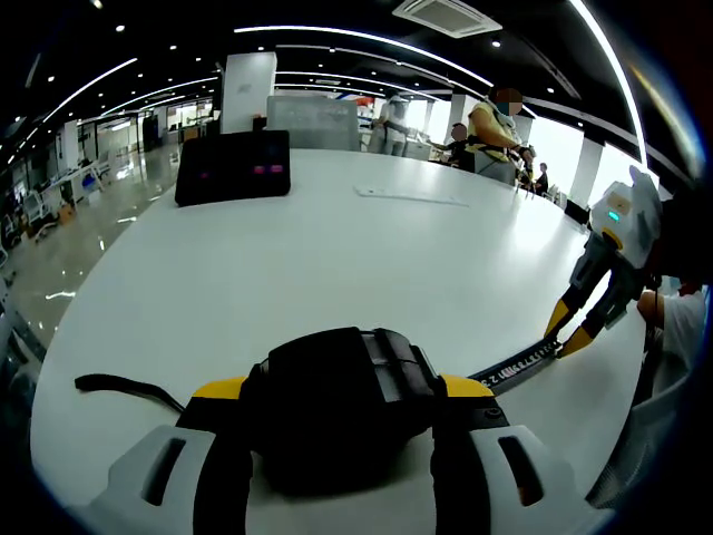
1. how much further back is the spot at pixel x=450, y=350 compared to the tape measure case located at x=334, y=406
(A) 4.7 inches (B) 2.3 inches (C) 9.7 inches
A
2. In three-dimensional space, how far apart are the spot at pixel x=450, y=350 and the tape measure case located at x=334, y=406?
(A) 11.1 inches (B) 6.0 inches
B
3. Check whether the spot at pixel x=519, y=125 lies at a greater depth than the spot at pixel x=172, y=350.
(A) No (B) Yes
B
